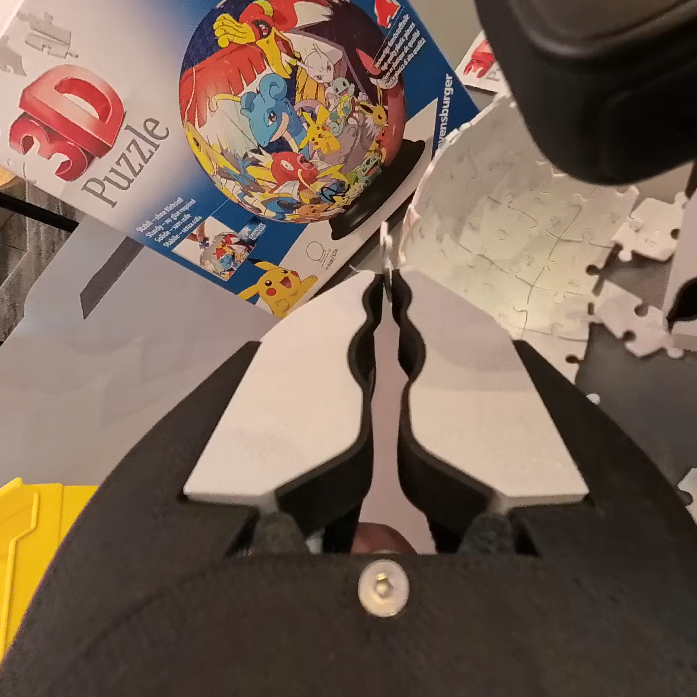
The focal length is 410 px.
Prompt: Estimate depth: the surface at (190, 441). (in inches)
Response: 3.0 in

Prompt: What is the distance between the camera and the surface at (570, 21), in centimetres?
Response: 3.8 cm

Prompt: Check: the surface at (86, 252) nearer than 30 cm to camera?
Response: no

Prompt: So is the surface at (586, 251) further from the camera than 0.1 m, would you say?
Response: yes

